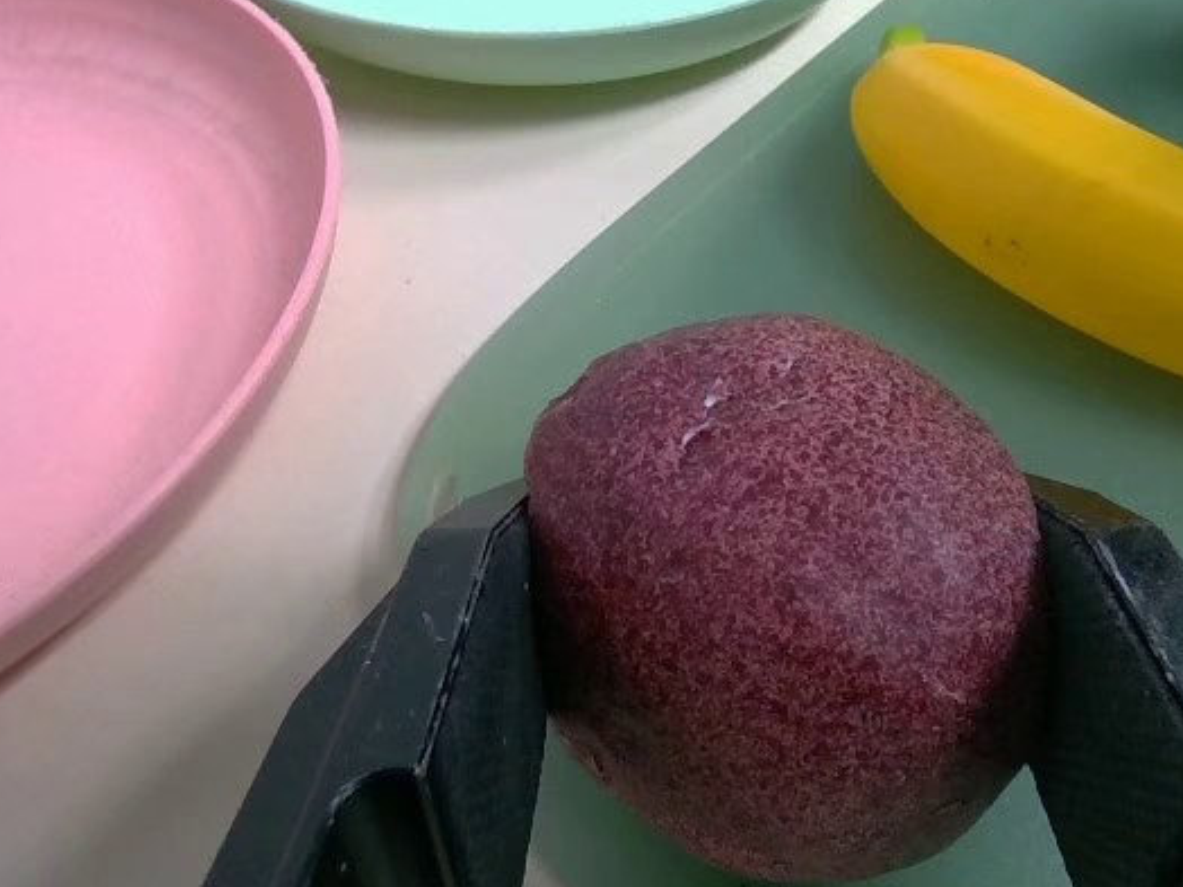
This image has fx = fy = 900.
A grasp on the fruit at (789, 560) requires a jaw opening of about 4.7 cm.
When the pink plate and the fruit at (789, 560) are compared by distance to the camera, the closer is the fruit.
